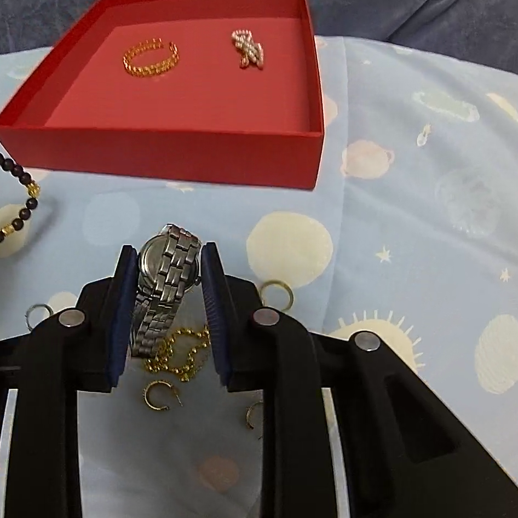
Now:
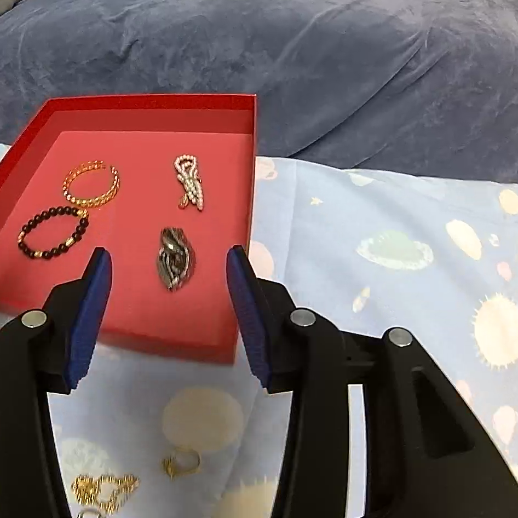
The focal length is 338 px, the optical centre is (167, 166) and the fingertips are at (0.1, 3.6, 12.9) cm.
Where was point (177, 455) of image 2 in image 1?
[267, 293]
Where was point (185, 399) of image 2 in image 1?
[269, 225]
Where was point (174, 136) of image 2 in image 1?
[226, 20]
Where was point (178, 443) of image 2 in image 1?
[266, 278]
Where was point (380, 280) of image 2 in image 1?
[438, 122]
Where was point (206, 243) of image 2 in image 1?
[269, 90]
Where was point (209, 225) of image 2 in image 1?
[271, 77]
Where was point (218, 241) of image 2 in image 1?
[282, 89]
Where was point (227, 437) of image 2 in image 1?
[319, 266]
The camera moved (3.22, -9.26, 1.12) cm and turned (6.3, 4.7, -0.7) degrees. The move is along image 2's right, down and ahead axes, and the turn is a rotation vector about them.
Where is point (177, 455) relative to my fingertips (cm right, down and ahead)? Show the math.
In image 1: (267, 293)
Lens distortion: too large to triangulate
Estimated depth ≈ 15.1 cm
Right of the camera ≈ 0.6 cm
Down from the camera ≈ 17.9 cm
From the fingertips = (right, down, depth) - fingertips = (0.6, 17.9, 15.1) - (0.1, 3.6, 12.9) = (0.5, 14.3, 2.2) cm
Would the fingertips close on that exact spot? no
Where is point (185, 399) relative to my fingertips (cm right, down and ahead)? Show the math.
In image 1: (269, 225)
Lens distortion: too large to triangulate
Estimated depth ≈ 17.9 cm
Right of the camera ≈ 1.2 cm
Down from the camera ≈ 15.1 cm
From the fingertips = (right, down, depth) - fingertips = (1.2, 15.1, 17.9) - (0.1, 3.6, 12.9) = (1.1, 11.5, 5.0) cm
Would the fingertips close on that exact spot? no
